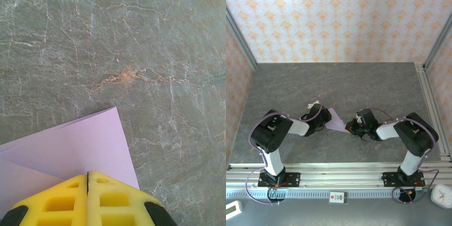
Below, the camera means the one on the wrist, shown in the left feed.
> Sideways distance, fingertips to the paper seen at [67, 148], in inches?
With respect to the gripper tips, the lateral displacement of the paper seen at [67, 148] is 0.5 in left.
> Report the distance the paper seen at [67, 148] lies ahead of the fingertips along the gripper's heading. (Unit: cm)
The paper seen at [67, 148] lies ahead of the gripper tips, along the gripper axis, by 0.7 cm.
